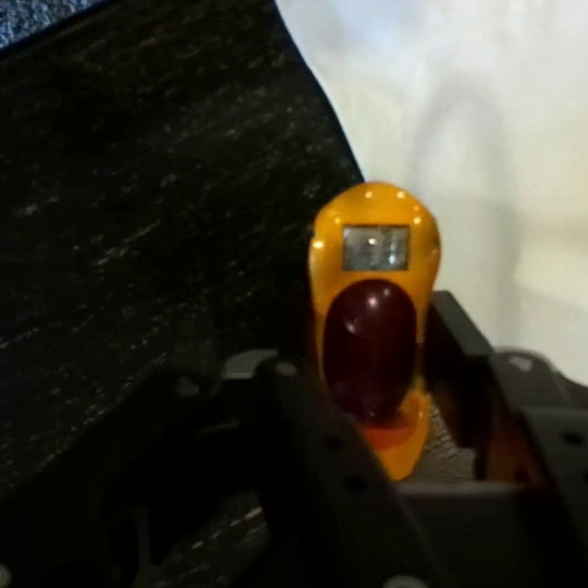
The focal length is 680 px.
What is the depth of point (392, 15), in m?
0.19
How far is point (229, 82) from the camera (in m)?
0.19
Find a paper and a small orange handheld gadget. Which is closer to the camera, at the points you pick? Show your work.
Paper: at (569, 67), depth ≈ 19.5 cm
Small orange handheld gadget: at (376, 236), depth ≈ 15.4 cm
Depths: 15.4 < 19.5
Closer: small orange handheld gadget
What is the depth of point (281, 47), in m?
0.19
